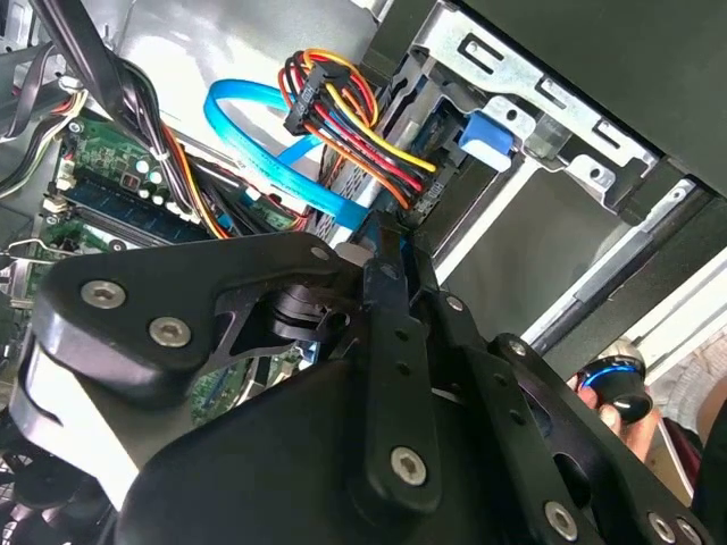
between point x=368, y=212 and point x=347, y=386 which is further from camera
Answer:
point x=368, y=212
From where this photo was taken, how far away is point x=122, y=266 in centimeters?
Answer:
7.6 centimetres
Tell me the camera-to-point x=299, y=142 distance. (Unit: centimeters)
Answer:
23.0 centimetres
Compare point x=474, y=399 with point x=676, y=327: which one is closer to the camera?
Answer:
point x=474, y=399
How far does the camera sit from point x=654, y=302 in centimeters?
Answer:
15.7 centimetres
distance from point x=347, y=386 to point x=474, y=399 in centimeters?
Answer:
2.6 centimetres
